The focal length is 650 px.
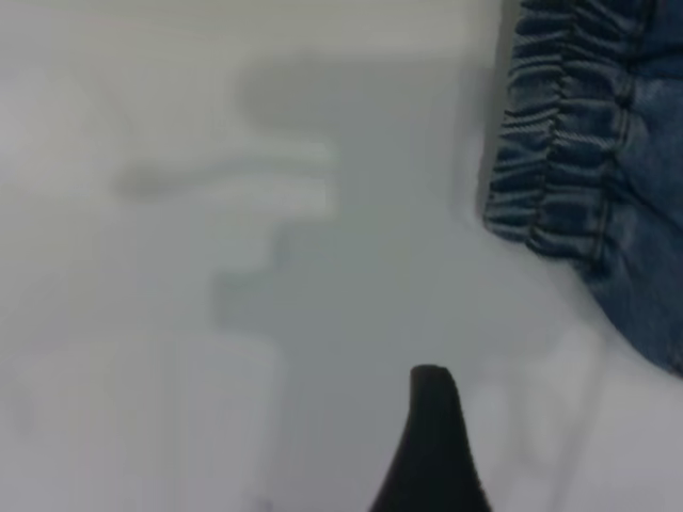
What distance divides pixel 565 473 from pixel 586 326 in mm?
57

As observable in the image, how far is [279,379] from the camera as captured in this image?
9.50 inches

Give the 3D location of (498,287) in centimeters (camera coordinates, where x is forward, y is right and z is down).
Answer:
(24.0, 5.5, 0.9)

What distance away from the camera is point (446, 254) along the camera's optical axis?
0.24m

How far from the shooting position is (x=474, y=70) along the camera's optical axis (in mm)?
229

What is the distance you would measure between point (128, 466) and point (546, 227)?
0.17 m

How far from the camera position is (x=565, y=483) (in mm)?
250

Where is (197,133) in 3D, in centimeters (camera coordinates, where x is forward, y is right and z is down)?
(23.0, -5.3, -4.6)

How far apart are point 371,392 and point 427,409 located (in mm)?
139

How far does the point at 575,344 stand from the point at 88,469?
0.18 metres

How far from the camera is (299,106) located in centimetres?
23.0

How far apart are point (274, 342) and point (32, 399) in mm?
89

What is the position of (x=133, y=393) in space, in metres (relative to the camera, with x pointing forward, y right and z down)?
(0.239, -0.078, 0.047)

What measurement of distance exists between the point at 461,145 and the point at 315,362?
0.311ft

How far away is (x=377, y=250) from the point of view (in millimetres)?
237

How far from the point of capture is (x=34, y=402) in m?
0.24

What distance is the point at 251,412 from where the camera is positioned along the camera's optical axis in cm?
24.2

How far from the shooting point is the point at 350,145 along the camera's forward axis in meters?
0.23
